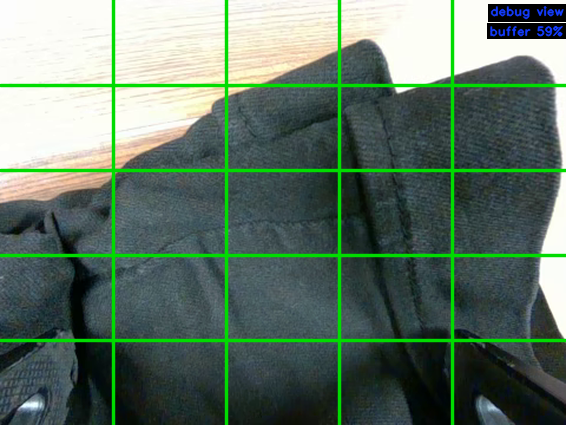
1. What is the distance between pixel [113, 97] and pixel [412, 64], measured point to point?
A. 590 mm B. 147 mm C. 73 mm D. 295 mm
B
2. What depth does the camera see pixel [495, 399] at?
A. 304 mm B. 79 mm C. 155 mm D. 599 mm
B
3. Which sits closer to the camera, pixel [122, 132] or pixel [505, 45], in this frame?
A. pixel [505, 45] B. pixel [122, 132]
B
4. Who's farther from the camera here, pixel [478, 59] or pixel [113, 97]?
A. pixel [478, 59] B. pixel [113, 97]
A
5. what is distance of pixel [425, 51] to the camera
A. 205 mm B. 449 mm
A
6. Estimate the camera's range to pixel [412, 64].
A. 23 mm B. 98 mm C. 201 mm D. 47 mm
C
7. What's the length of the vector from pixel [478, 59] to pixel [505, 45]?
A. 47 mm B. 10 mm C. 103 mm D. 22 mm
D
